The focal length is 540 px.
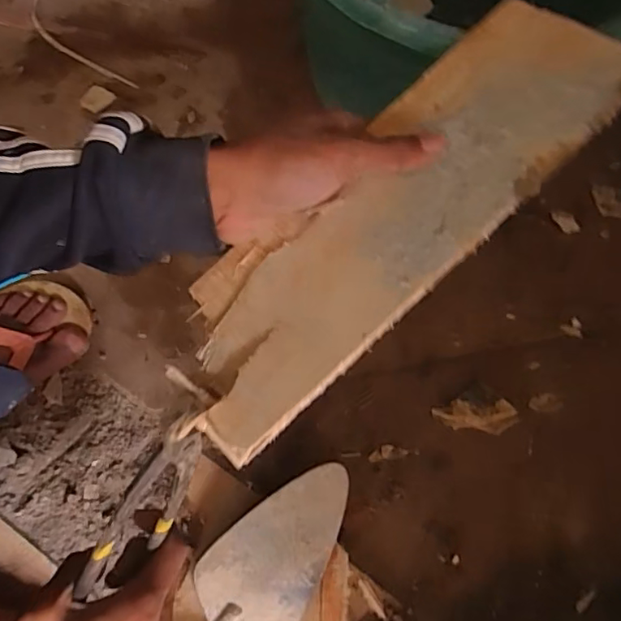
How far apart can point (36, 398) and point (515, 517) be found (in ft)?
1.43

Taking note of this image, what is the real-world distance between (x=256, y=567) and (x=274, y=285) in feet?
0.91

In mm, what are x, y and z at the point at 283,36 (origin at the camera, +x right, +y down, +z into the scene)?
(-28, -282, 544)

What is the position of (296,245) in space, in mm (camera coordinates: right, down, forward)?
(-8, -34, 278)

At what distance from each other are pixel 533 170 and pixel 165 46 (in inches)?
17.51

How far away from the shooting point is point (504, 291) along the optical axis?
51.5cm

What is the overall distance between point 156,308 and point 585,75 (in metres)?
0.38

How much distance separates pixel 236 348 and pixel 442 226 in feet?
0.39

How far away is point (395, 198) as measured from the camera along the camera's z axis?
11.00 inches

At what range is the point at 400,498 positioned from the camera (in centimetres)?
47.6

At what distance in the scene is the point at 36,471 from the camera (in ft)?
1.56

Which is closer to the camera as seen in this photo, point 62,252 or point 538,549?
point 62,252

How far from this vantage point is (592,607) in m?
0.46

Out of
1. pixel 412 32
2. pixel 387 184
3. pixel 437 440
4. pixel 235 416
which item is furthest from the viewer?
pixel 437 440

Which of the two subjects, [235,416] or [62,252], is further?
[62,252]

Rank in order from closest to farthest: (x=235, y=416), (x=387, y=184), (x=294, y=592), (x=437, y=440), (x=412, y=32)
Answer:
1. (x=235, y=416)
2. (x=387, y=184)
3. (x=412, y=32)
4. (x=294, y=592)
5. (x=437, y=440)

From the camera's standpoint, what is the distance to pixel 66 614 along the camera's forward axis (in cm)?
27.9

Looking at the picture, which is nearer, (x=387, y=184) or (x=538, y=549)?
(x=387, y=184)

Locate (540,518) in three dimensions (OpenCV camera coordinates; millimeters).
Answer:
(189, 172, 476)

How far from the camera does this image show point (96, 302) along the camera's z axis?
50.4 centimetres

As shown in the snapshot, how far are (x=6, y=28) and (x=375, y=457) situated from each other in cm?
59.3

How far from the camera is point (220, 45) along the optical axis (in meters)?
0.56

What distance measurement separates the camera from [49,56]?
0.55 meters
